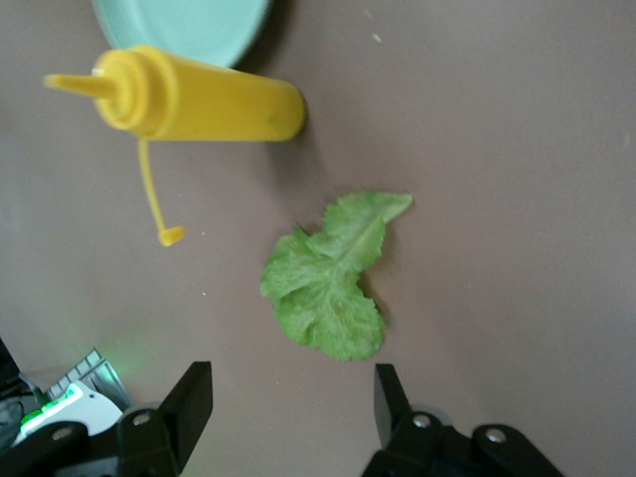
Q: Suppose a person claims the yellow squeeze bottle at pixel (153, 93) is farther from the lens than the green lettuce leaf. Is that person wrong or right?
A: wrong
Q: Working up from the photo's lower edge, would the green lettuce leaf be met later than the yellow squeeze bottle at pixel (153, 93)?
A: no
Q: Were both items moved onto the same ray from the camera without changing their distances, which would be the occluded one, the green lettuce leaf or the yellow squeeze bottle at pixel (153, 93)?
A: the green lettuce leaf
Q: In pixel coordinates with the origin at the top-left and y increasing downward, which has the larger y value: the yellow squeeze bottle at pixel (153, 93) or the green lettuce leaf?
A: the green lettuce leaf
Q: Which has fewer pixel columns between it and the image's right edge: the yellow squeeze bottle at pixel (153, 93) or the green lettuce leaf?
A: the green lettuce leaf
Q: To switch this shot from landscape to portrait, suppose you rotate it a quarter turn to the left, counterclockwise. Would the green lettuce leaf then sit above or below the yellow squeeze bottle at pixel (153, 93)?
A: above
